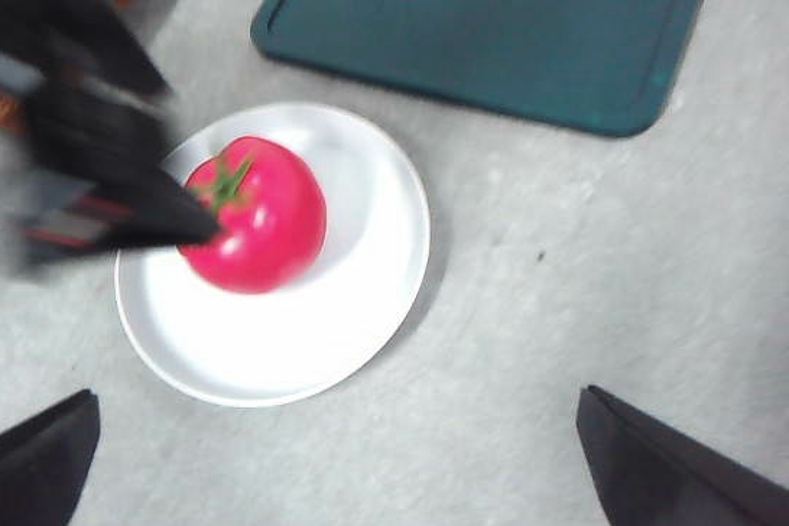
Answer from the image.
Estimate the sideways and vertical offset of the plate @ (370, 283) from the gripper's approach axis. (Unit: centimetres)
right: 1.7 cm; down: 7.4 cm

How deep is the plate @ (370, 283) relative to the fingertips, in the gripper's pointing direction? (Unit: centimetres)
approx. 22.4 cm

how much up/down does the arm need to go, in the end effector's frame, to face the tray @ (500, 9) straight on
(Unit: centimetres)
up: 6.6 cm

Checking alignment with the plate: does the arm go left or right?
right

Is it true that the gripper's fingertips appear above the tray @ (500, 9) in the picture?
no

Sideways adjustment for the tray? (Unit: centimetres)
right: 10.2 cm

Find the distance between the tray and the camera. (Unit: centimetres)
approx. 41.0 cm

